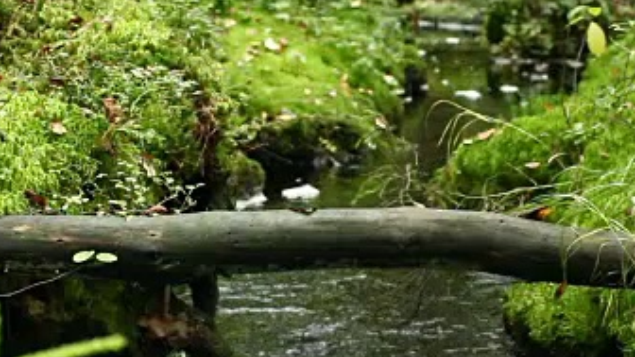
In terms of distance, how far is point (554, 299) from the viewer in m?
5.48

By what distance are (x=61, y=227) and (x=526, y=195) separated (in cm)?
278

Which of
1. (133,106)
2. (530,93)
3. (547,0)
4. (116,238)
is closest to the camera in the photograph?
(116,238)

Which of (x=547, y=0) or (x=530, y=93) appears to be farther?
(x=547, y=0)

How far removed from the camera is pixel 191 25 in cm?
750

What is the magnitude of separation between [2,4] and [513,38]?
365 inches

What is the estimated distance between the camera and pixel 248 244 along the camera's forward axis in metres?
4.25

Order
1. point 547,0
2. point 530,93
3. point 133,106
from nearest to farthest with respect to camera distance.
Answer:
point 133,106
point 530,93
point 547,0

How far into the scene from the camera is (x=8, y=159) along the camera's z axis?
4708mm

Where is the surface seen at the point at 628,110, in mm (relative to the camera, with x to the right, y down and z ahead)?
(1936, -424, 6677)

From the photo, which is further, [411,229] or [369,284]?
[369,284]

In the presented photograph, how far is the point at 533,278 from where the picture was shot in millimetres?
4469

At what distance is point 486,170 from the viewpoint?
22.9 ft

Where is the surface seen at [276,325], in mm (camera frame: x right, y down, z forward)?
(-219, 798, 5867)

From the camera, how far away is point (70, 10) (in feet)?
21.4

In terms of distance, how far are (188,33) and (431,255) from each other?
3.39 m

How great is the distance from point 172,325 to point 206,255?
615mm

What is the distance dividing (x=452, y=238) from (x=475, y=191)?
101 inches

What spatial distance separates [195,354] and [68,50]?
212 centimetres

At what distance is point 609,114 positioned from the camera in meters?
6.70

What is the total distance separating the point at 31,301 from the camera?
468cm

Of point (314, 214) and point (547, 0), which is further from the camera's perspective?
point (547, 0)

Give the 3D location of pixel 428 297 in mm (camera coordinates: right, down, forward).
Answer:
(648, 698, 6318)
